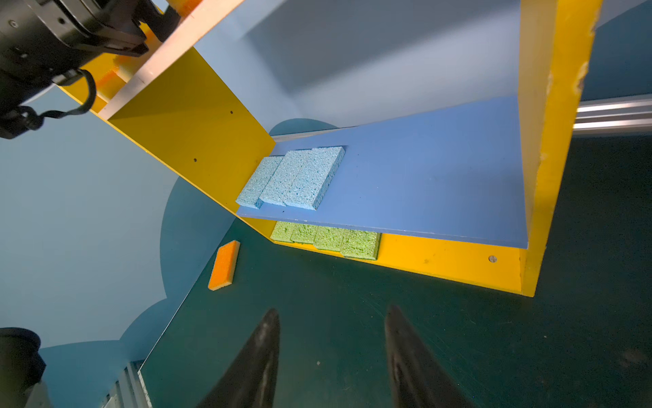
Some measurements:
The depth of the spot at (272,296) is five hundred seven millimetres.
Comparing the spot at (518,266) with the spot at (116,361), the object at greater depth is the spot at (116,361).
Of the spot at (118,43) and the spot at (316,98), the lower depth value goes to the spot at (118,43).
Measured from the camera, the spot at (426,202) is two hundred eighty-one millimetres away.
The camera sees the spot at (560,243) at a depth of three hundred five millimetres.
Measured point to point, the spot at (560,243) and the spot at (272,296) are five hundred two millimetres apart.
